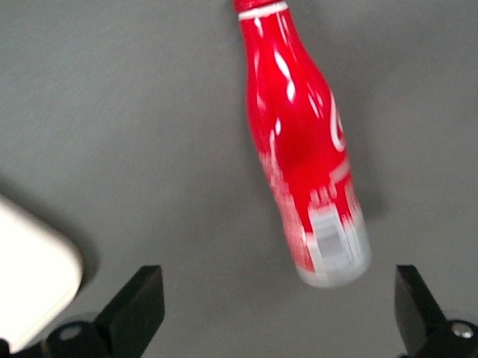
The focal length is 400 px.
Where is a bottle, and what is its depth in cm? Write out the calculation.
Position in the image: (296, 127)
Edges: (254, 140), (339, 115)
Span in the image = √((339 - 254)² + (140 - 115)²) = 89 px
Real span ≈ 4.9 cm
Depth = focal length · real span / span in the image = 400 · 4.9 / 89 = 22.0 cm
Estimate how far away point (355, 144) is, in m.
0.261
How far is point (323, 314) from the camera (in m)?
0.304
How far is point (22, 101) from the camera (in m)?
0.230
